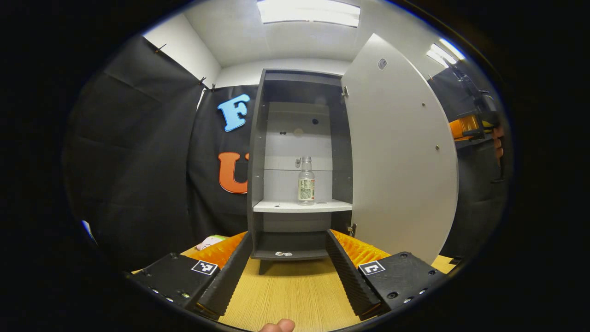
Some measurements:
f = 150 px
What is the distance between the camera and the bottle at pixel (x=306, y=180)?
It's about 51.4 centimetres away.
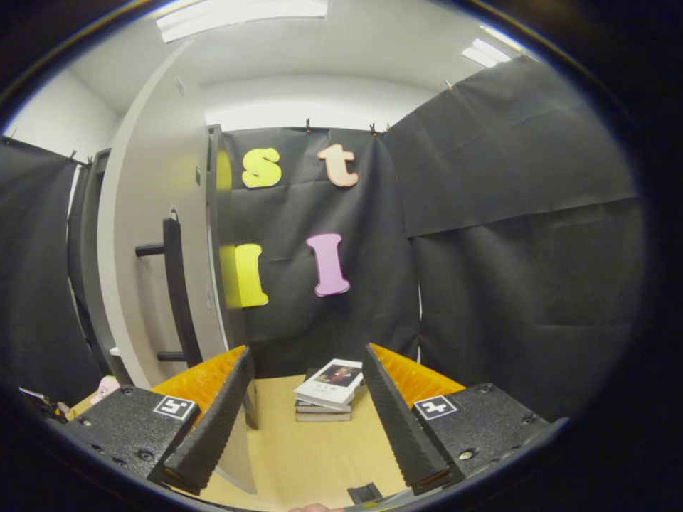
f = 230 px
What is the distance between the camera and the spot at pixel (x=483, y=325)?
It's about 73.2 centimetres away.
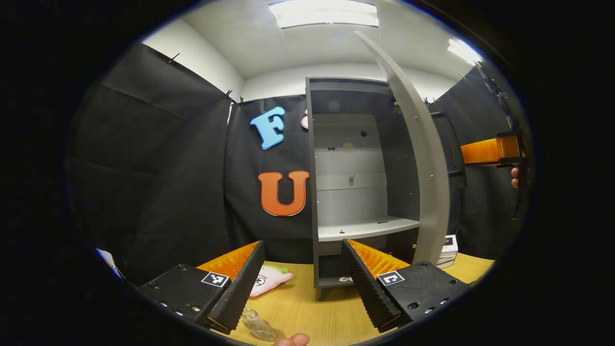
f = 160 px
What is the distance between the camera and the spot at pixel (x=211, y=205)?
It's about 74.6 centimetres away.
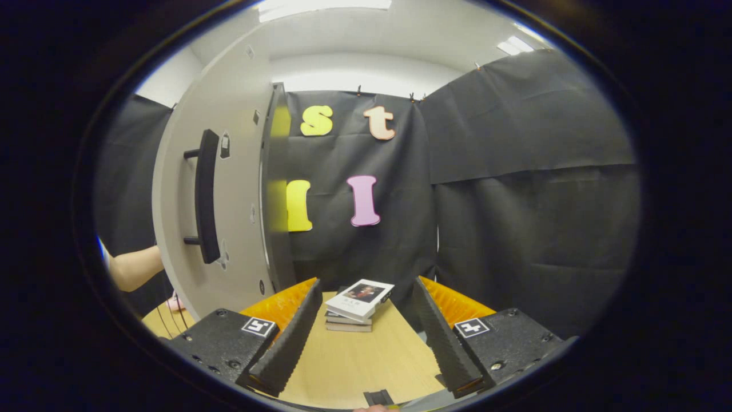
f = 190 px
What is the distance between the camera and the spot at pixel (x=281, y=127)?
It's about 51.8 centimetres away.
